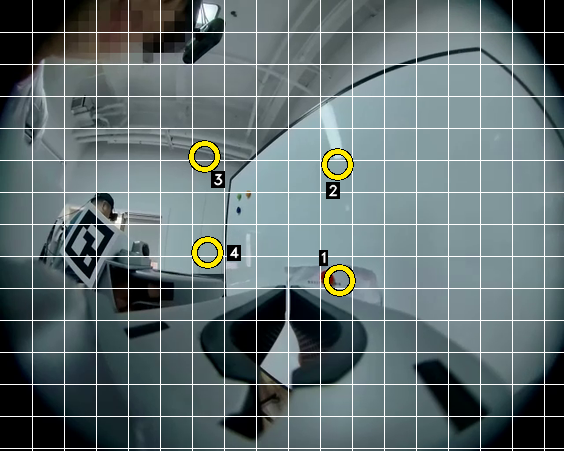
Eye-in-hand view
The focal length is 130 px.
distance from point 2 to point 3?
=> Roughly 2257 millimeters.
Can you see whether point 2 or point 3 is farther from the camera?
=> Point 3.
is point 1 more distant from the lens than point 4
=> No.
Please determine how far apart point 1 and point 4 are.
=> Roughly 1776 millimeters.
